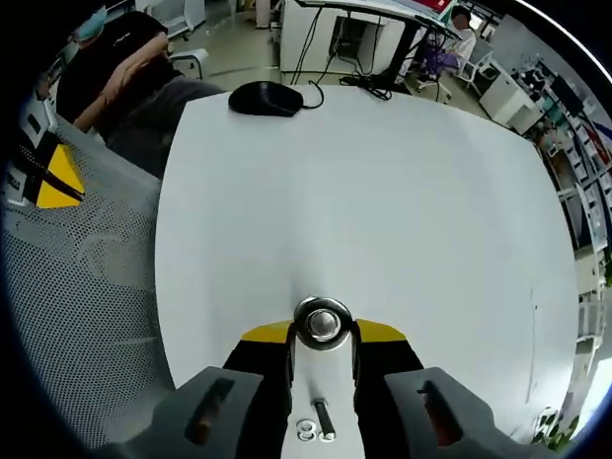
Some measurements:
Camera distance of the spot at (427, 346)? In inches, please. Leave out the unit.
6.9
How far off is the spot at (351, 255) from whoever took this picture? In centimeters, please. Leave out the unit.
20.5
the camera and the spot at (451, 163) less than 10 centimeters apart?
no
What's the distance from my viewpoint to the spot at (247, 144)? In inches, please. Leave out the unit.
9.5
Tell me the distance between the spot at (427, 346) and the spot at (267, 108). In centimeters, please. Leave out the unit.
35.8
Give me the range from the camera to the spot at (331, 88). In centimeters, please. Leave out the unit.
29.9
